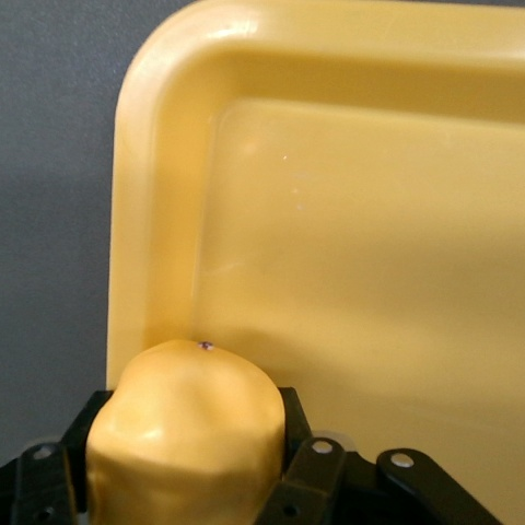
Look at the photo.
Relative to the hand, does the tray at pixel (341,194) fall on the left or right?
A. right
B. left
A. right
